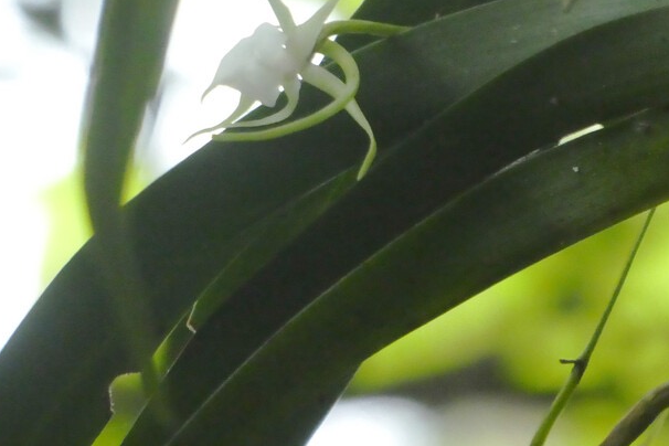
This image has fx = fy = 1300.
distance the white orchid flower at column 293, row 67 to the green leaf at column 519, row 129: 55 mm
